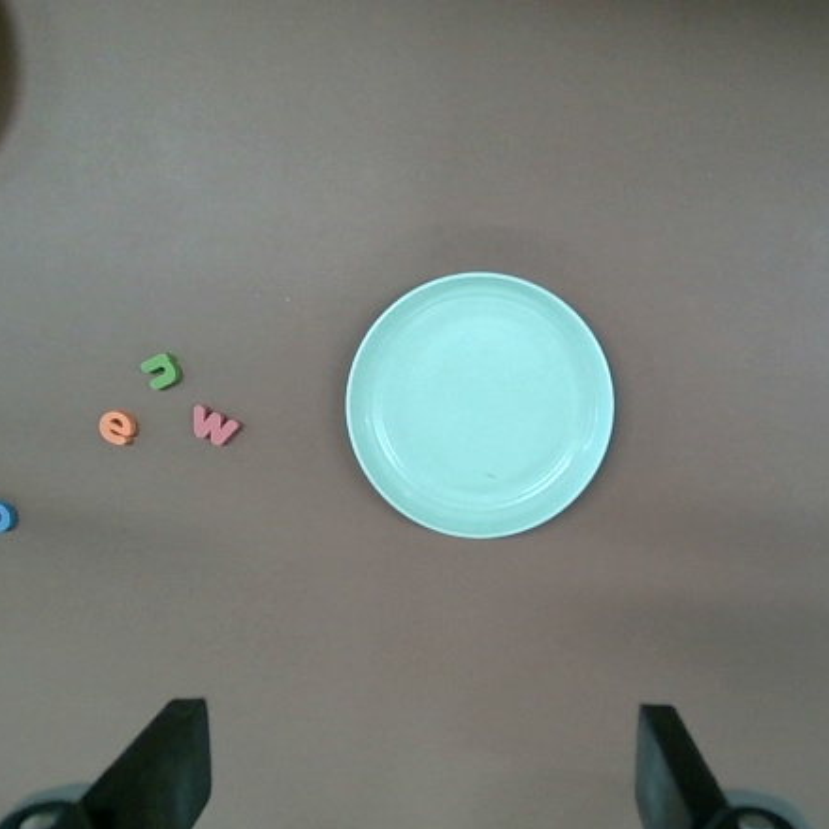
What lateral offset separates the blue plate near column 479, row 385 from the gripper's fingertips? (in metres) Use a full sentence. The left/right displacement of the blue plate near column 479, row 385 relative to the tool tip is 0.016 m right.
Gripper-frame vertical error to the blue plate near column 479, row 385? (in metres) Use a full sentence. For the arm to point straight at the blue plate near column 479, row 385, its up/down shift in the tool frame is 0.067 m up.
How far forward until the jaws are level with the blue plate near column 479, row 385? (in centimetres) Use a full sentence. The axial distance from the jaws to the blue plate near column 479, row 385 is 40.7 cm.
